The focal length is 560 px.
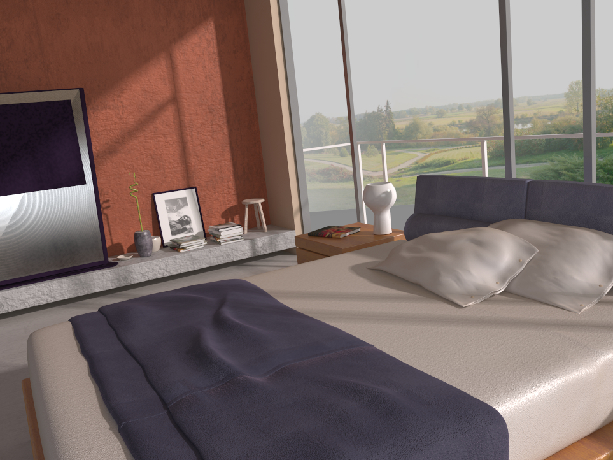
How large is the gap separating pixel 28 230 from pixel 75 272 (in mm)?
525

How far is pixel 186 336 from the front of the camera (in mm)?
2178

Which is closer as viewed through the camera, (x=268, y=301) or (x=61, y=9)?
(x=268, y=301)

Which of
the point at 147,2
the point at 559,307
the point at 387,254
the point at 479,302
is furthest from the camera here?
the point at 147,2

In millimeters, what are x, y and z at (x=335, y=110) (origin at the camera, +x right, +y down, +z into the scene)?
(1149, -4692, 22200)

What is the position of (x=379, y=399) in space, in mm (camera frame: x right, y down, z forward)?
(197, 459, 1538)

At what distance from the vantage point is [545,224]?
101 inches

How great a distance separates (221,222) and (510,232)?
3.91 meters

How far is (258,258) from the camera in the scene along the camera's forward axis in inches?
234

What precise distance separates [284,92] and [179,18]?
4.17 ft

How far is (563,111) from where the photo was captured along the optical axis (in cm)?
2082

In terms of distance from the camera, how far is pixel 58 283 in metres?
4.77

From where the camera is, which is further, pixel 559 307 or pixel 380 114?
pixel 380 114

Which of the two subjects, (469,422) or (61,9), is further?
(61,9)

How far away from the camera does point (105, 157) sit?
17.7 ft

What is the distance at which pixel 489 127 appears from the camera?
2136 centimetres

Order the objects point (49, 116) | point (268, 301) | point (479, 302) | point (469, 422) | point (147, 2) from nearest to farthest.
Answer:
1. point (469, 422)
2. point (479, 302)
3. point (268, 301)
4. point (49, 116)
5. point (147, 2)

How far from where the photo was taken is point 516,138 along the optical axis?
4.29 m

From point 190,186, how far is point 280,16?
1.91 meters

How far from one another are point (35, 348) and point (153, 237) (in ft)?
10.8

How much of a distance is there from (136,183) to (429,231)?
3057mm

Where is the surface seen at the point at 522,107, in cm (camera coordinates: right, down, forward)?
(802, -452, 2102)

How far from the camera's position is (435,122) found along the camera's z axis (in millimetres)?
21666
